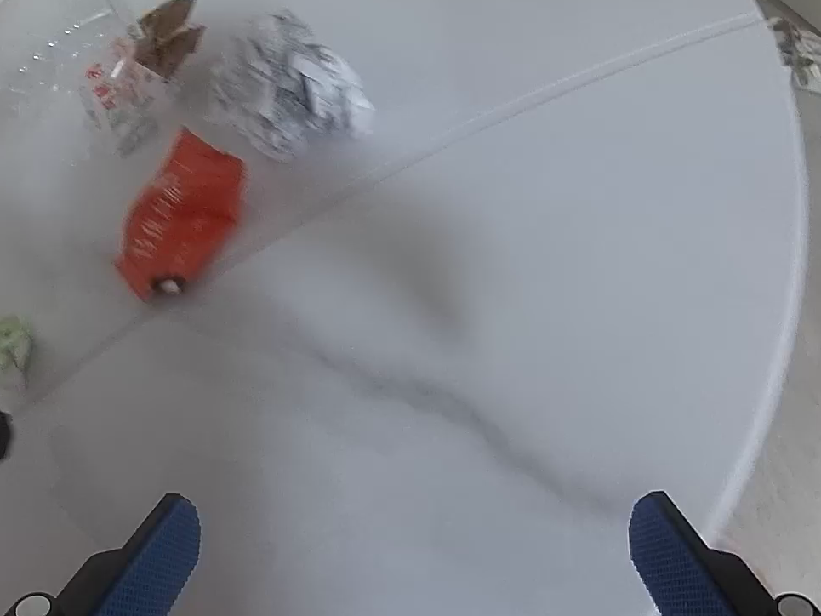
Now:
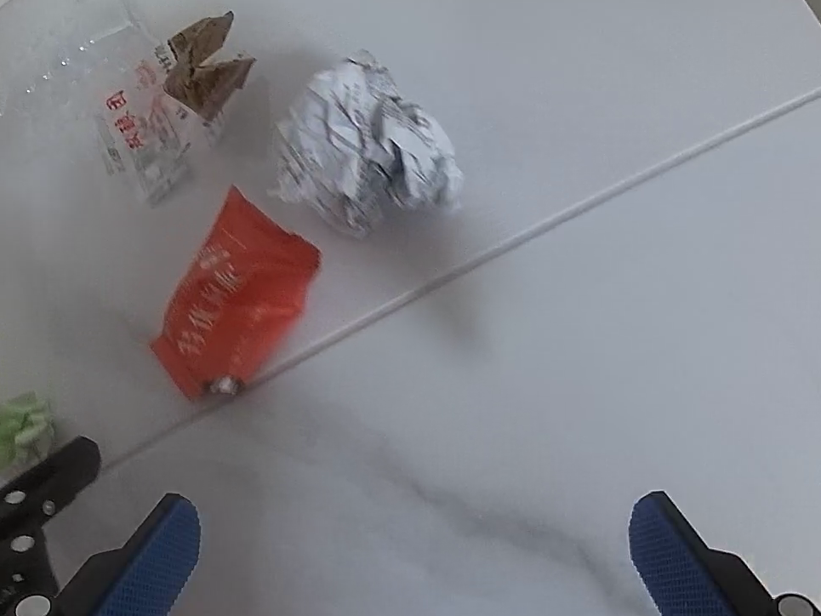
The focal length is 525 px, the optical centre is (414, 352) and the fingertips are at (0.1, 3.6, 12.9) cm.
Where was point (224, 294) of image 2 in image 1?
[170, 206]
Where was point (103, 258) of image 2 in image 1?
[80, 202]
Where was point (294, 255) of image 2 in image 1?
[227, 170]
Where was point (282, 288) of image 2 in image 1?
[218, 199]
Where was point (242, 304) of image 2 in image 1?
[185, 215]
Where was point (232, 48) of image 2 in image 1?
[192, 22]
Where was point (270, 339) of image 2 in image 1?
[210, 243]
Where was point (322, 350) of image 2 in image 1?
[255, 251]
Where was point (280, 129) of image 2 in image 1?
[213, 71]
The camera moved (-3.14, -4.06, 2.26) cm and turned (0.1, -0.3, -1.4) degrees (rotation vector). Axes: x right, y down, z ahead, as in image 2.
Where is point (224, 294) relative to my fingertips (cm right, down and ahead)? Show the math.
Same point in image 1: (170, 206)
Lens distortion: too large to triangulate
Depth: about 16.5 cm
Right of the camera: about -6.3 cm
Down from the camera: about -1.9 cm
Offset = (right, down, depth) - fingertips = (-6.3, -1.9, 16.5) - (0.1, 3.6, 12.9) = (-6.4, -5.5, 3.6) cm
If I closed now, would that point be between the fingertips? no
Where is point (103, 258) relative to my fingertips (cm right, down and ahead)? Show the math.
Same point in image 1: (80, 202)
Lens distortion: too large to triangulate
Depth: about 21.2 cm
Right of the camera: about -14.6 cm
Down from the camera: about -4.4 cm
Offset = (right, down, depth) - fingertips = (-14.6, -4.4, 21.2) - (0.1, 3.6, 12.9) = (-14.7, -8.0, 8.3) cm
If I closed now, would that point be between the fingertips? no
